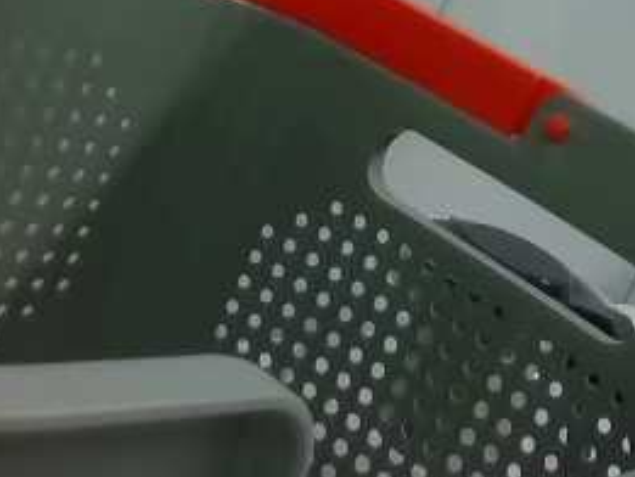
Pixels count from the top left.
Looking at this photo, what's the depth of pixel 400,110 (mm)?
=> Maybe 502 millimetres.
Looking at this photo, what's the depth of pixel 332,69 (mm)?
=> Maybe 513 millimetres.
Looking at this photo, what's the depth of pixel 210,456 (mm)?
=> Maybe 176 millimetres.
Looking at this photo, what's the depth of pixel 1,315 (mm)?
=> Maybe 512 millimetres.
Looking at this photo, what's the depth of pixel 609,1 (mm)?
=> Maybe 778 millimetres.
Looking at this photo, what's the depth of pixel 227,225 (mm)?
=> Maybe 530 millimetres.
